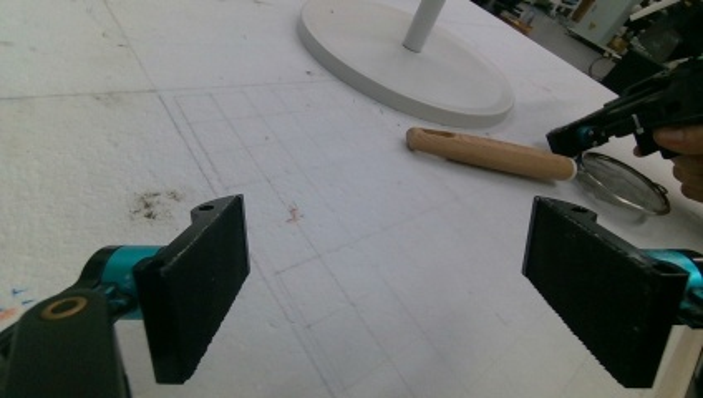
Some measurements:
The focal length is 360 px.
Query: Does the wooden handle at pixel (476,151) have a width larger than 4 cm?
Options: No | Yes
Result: No
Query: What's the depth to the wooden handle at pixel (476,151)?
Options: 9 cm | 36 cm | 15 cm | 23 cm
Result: 23 cm
